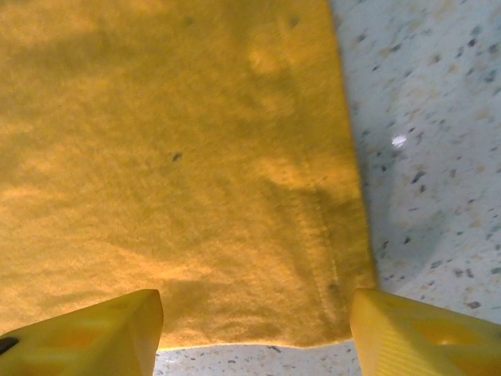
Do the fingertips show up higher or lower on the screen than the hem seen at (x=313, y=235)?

Lower.

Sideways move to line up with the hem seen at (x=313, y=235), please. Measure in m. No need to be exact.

Right: 0.02 m.

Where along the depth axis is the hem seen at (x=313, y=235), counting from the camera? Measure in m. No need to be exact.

Approximately 0.10 m.

